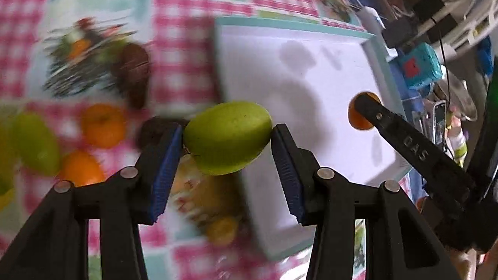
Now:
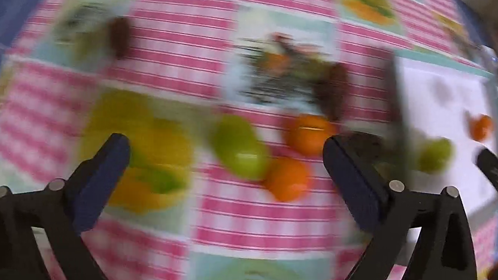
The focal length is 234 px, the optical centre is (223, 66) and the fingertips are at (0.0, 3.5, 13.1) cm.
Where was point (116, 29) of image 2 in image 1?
out of view
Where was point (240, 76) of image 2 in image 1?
[44, 69]
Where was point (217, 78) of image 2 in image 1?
[25, 75]
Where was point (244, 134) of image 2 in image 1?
[38, 129]
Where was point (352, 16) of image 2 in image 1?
out of view
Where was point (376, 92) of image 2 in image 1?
[194, 67]
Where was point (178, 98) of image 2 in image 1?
out of view
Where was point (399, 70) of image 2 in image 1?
[217, 39]
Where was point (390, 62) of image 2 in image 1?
[211, 32]
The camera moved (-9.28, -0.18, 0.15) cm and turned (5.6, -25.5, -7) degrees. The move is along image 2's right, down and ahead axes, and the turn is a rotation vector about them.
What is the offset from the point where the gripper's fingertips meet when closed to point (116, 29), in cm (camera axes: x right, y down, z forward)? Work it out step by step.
Same point in image 1: out of view, so can't triangulate
Depth ~ 20.7 cm
Right of the camera ~ -10.4 cm
Down from the camera ~ -3.5 cm
From the fingertips = (right, down, depth) - fingertips = (-10.4, -3.5, 20.7) - (0.0, 3.5, 13.1) = (-10.4, -7.0, 7.6) cm
Between the fingers? no
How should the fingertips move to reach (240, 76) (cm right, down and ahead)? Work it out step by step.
Same point in image 1: (44, 69)
Lens distortion: too large to triangulate
Depth ~ 21.9 cm
Right of the camera = (x - centre x) * depth / focal length = (240 - 223) * 21.9 / 234 = 1.6 cm
Down from the camera = (y - centre y) * depth / focal length = (76 - 66) * 21.9 / 234 = 0.9 cm
From the fingertips = (right, down, depth) - fingertips = (1.6, 0.9, 21.9) - (0.0, 3.5, 13.1) = (1.6, -2.6, 8.8) cm
Between the fingers? no
